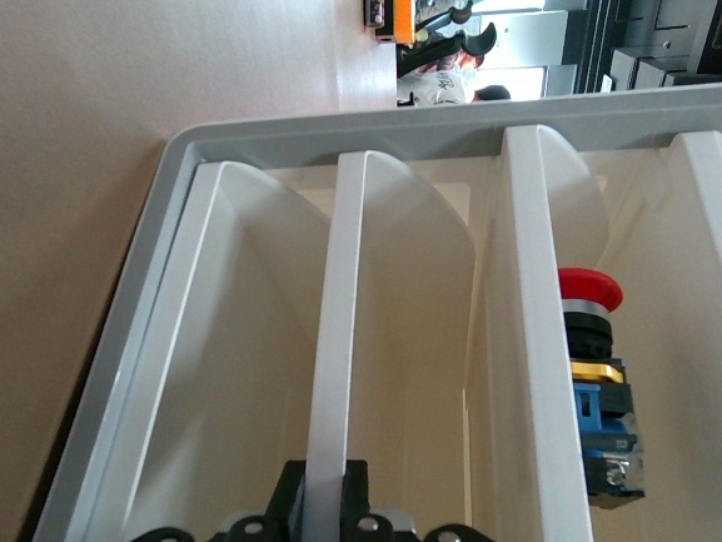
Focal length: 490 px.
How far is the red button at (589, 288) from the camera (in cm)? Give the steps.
True span ~ 1.1 cm
Opposite edges: (586, 299), (594, 270)
Apparent span = sqrt((594 - 586)**2 + (299 - 270)**2) = 30 px
Distance = focal length * true span / apparent span = 490 * 1.1 / 30 = 18.0 cm
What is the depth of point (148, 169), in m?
0.20
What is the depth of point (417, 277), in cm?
27.0
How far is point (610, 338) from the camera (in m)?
0.17
